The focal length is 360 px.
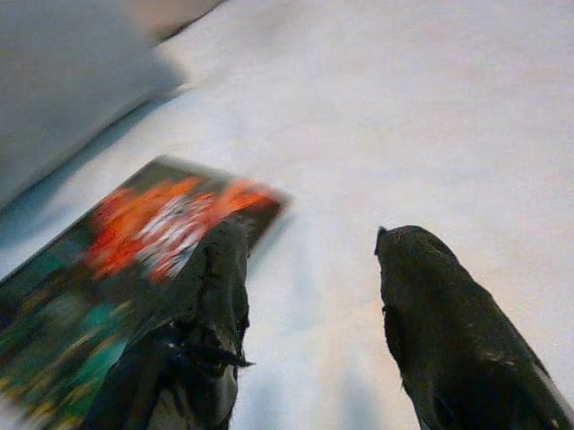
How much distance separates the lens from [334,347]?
202mm

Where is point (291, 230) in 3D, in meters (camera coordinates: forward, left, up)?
(0.263, -0.004, -0.014)

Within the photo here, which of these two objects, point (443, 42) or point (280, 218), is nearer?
point (280, 218)

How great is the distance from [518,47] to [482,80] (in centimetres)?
13.1

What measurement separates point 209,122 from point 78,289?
0.21 meters

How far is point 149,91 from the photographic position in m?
0.39

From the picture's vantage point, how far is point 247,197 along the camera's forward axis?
0.27m

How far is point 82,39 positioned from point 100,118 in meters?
0.07

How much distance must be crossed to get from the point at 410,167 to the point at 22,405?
1.025 ft

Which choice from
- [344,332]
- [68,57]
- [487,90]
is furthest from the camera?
[487,90]

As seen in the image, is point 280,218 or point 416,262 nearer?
point 416,262

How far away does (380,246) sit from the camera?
0.10 metres

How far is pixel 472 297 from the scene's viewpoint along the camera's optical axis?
0.07 meters

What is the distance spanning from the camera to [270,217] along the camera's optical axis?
0.25 meters

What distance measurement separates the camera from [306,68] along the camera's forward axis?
0.46m

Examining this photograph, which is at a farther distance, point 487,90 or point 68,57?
point 487,90

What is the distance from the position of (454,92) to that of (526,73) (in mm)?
115

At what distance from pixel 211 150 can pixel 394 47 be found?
0.34 metres

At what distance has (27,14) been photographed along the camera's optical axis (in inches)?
10.83

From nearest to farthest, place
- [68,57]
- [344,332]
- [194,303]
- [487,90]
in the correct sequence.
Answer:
1. [194,303]
2. [344,332]
3. [68,57]
4. [487,90]

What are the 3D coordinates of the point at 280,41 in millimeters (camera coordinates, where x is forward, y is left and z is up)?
(518, 9, 246)

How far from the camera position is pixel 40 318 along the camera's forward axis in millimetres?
210

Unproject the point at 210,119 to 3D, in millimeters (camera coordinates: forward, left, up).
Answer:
(373, 79, 95)
